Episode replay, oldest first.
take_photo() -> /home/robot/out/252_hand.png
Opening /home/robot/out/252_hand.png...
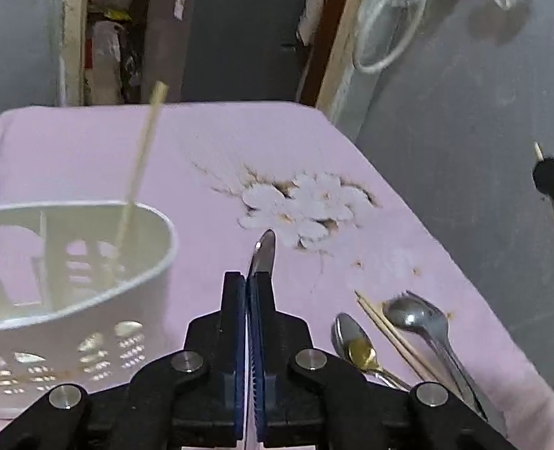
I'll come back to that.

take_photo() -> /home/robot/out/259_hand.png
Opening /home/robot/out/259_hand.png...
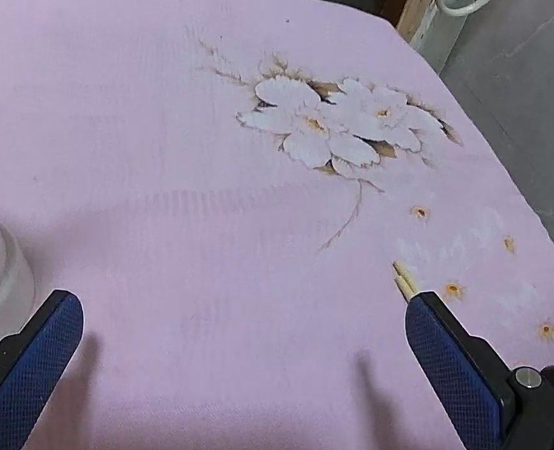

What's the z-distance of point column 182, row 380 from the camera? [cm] 13.2 centimetres
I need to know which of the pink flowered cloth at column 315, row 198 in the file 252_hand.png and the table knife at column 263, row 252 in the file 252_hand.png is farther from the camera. the pink flowered cloth
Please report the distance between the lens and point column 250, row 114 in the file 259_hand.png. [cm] 24.7 centimetres
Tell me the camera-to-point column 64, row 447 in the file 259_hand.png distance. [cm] 10.3 centimetres
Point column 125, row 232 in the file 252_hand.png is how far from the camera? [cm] 20.6 centimetres
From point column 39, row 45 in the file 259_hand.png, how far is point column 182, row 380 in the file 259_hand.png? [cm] 25.9 centimetres
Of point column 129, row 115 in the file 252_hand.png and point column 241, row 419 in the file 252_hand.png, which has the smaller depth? point column 241, row 419 in the file 252_hand.png
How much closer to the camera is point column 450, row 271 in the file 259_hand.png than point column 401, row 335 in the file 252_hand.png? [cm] 13.4 centimetres
